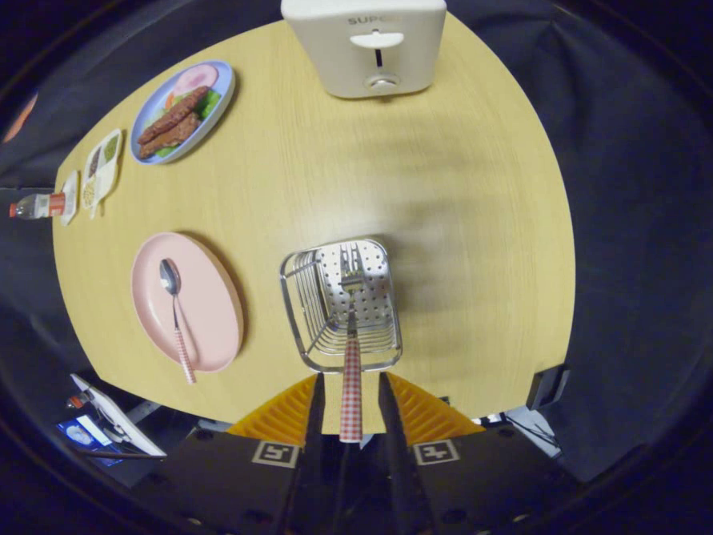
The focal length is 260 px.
From the viewpoint of this photo, the food plate @ (x=218, y=113) is 227 mm away.
The distance from the camera to the table @ (x=458, y=213) is 245 mm.
Measured from the camera, the spoon @ (x=176, y=313) is 295 mm away.
Given the pink plate @ (x=218, y=325) and point (x=465, y=218), the farther one from the lens is the pink plate @ (x=218, y=325).
The range offset of point (x=190, y=274) beyond point (x=444, y=162) is 44 mm.
The distance from the pink plate @ (x=218, y=325) to the food plate @ (x=218, y=113) is 311 mm.
